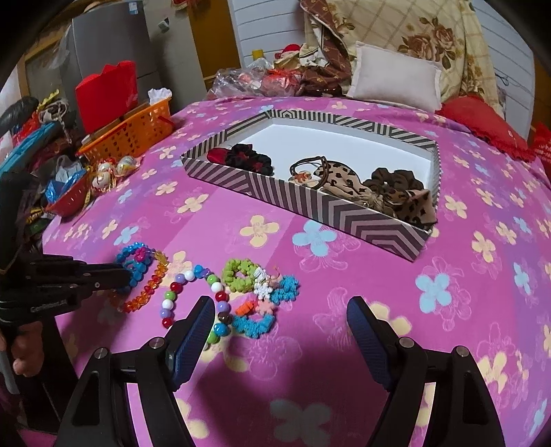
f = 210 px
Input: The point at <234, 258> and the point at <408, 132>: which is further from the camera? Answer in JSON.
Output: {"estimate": "point at <408, 132>"}
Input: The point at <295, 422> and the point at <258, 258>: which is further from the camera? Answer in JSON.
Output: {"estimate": "point at <258, 258>"}
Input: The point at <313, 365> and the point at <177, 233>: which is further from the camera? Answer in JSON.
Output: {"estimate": "point at <177, 233>"}
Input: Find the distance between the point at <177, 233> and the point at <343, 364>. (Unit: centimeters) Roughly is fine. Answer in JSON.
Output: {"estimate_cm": 20}
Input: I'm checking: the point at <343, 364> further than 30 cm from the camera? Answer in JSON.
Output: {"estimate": false}
